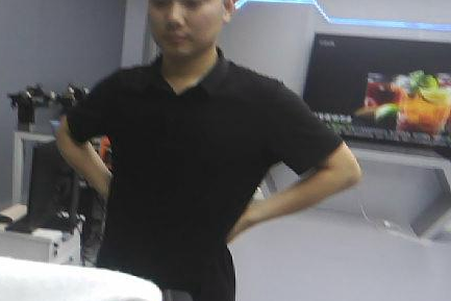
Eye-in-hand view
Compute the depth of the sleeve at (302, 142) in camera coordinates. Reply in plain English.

It's about 97.4 cm away.

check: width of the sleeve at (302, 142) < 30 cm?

Yes

